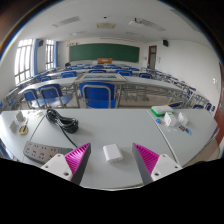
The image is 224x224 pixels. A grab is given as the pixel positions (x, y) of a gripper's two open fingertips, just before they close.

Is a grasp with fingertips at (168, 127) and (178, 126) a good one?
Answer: No

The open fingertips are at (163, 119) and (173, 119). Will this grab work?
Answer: Yes

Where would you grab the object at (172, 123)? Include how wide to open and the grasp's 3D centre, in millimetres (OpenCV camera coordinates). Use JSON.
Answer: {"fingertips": [[163, 116], [175, 124]], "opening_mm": 90, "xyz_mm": [313, 48, 400]}

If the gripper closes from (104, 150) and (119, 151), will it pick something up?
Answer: No

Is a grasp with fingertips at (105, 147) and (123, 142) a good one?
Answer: No

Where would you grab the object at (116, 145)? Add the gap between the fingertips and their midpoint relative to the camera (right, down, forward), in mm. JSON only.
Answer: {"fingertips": [[101, 156], [122, 151]], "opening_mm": 70, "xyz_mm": [0, 135, 255]}

